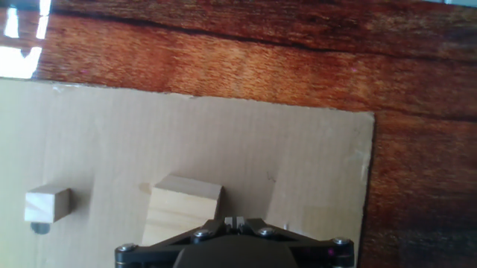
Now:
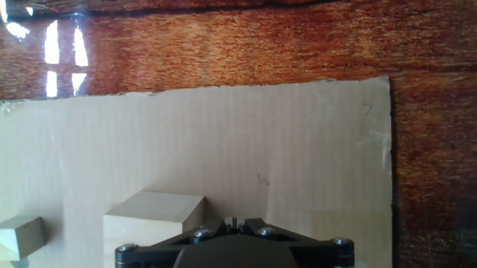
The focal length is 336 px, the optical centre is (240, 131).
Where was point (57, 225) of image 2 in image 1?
[84, 197]
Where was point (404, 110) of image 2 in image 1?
[381, 138]
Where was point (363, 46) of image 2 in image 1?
[359, 88]
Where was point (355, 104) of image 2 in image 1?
[347, 129]
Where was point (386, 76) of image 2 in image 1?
[372, 112]
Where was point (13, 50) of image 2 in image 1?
[72, 40]
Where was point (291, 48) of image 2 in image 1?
[307, 80]
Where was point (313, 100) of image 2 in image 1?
[318, 122]
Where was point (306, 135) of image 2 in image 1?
[309, 147]
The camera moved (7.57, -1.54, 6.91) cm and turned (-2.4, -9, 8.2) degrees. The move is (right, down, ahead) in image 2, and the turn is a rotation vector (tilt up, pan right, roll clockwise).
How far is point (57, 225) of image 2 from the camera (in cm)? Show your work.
In image 1: (84, 197)
Lens distortion: small
Without the rotation = (84, 197) rotated by (2.4, 9, -8.2) degrees = (154, 196)
Disparity in x = 154 - 57 = 97 px
Pixels from centre = 154 - 240 = -86 px
Depth = (focal length × move right - pixels from centre × move ahead) / disparity = (336 × 7.57 - (-86) × 6.91) / 97 = (2543.52 - (-594.26)) / 97 = 3137.78 / 97 = 32.3 cm
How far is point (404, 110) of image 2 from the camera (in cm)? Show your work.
In image 1: (381, 138)
Lens distortion: small
Without the rotation = (381, 138) rotated by (2.4, 9, -8.2) degrees = (447, 98)
Disparity in x = 447 - 404 = 43 px
Pixels from centre = 447 - 240 = 207 px
Depth = (focal length × move right - pixels from centre × move ahead) / disparity = (336 × 7.57 - 207 × 6.91) / 43 = (2543.52 - 1430.37) / 43 = 1113.15 / 43 = 25.9 cm
